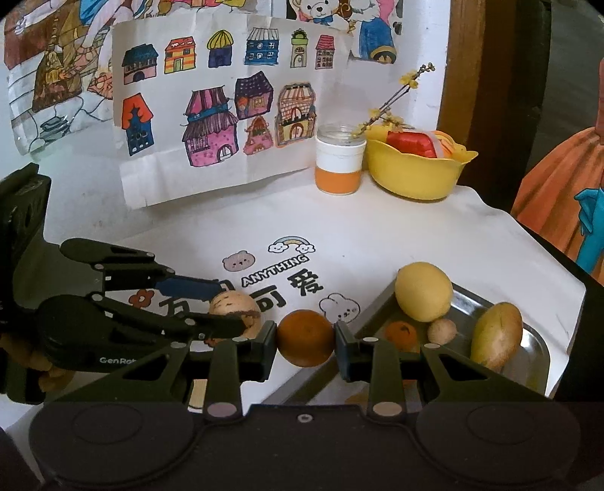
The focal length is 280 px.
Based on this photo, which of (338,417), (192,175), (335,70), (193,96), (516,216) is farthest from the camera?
(516,216)

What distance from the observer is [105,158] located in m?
0.282

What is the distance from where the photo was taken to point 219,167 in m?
0.378

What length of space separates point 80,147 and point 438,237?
0.515m

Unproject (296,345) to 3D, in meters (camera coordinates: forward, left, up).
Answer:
(0.132, 0.004, -0.041)

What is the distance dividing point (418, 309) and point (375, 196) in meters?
0.276

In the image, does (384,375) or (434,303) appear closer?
(384,375)

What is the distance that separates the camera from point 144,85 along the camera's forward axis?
10.12 inches

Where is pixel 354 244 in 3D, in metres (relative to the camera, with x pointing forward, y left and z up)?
(0.366, -0.064, 0.022)

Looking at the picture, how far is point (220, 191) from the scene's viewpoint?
0.411 meters

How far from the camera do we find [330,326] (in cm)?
14.0

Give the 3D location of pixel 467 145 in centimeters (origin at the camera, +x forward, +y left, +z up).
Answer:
(48.5, -33.8, 24.2)

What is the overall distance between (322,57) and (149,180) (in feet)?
1.062

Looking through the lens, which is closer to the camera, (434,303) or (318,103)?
(434,303)

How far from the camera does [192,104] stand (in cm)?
30.4

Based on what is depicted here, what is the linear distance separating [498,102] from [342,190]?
0.469m

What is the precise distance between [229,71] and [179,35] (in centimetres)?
8.8

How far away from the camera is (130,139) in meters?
0.289

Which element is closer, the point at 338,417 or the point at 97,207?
the point at 338,417

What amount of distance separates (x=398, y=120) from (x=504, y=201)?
46.4cm

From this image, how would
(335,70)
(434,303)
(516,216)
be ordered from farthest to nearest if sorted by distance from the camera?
1. (516,216)
2. (335,70)
3. (434,303)

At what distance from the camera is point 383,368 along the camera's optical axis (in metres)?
0.076

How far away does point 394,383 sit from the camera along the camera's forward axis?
67 mm
